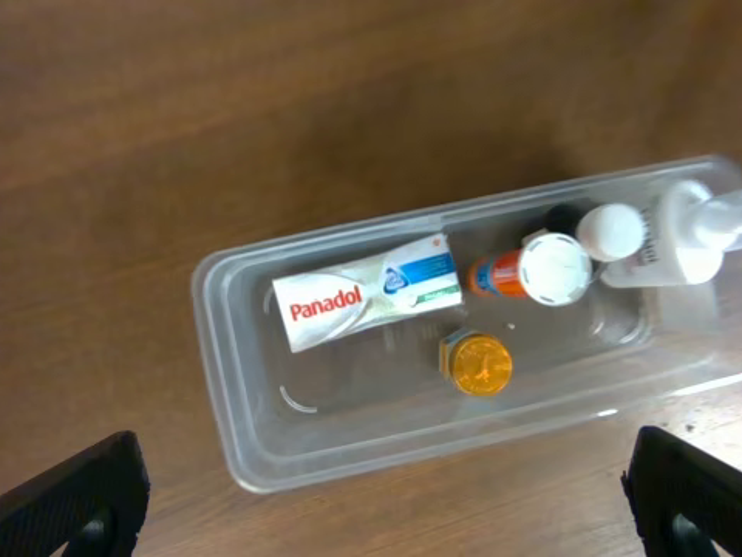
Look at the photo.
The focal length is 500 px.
Say whether the arm needs to shift left or right to align with the container seen at 337,410. Reply in plain English.

To center on the container seen at 337,410, the arm must translate left.

What is the remaining forward travel for the fingers to reach the container seen at 337,410 in cm? No need to be exact. Reply in plain English.

Counting only the direction the gripper points, the container seen at 337,410 is ahead of the jaw tips by 22 centimetres.

